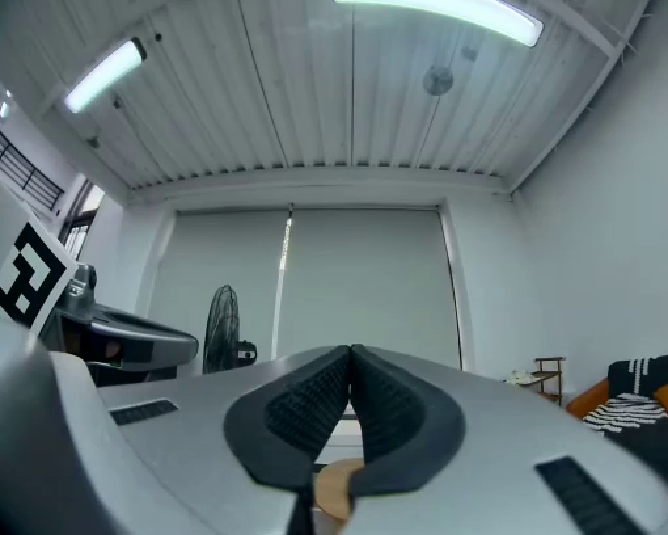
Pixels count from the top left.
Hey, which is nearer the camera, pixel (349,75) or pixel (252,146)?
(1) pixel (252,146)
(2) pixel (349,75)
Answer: 2
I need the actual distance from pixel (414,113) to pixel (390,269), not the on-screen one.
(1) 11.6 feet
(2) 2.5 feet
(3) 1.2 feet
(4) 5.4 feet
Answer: 4
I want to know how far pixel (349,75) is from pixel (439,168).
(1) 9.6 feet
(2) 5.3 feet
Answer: 2
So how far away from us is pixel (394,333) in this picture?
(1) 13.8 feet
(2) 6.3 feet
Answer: 2
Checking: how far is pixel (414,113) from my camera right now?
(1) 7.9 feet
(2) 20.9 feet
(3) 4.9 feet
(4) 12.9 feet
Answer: 3
